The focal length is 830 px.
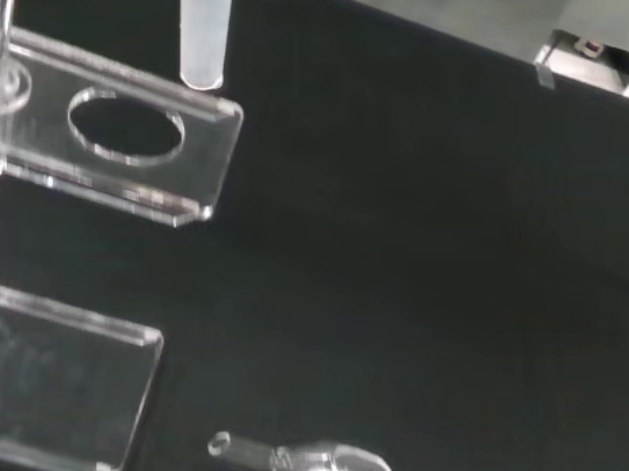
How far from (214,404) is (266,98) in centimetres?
30.7

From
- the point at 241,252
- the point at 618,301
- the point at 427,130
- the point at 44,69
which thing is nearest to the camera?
the point at 44,69

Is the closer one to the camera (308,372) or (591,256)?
(308,372)

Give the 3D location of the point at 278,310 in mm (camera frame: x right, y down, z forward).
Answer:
(-23, 49, 537)

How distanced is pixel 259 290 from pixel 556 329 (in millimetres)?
230

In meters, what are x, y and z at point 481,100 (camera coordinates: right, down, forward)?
(0.166, -0.134, 0.814)

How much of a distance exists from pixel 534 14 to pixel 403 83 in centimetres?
42.8

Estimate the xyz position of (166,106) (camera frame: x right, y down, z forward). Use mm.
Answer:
(-60, -53, 337)

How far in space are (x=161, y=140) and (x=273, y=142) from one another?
0.09 meters

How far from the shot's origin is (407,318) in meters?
0.57

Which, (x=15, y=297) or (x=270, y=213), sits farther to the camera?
(x=270, y=213)

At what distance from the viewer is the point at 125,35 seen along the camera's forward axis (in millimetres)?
688

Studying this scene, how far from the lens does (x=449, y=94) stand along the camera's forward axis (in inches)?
31.62

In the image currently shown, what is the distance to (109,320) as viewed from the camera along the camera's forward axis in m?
0.49

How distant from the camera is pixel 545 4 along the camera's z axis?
111.3 centimetres

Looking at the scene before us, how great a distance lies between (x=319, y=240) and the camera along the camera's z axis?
1.956 feet

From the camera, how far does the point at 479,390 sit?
54.8cm

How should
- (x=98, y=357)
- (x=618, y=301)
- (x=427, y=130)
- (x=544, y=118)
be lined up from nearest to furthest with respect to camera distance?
(x=98, y=357), (x=618, y=301), (x=427, y=130), (x=544, y=118)

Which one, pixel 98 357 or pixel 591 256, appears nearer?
pixel 98 357

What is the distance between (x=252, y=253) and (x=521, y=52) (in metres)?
0.74

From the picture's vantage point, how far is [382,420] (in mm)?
505

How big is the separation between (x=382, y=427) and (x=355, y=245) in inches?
5.89

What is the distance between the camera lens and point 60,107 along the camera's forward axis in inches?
12.48
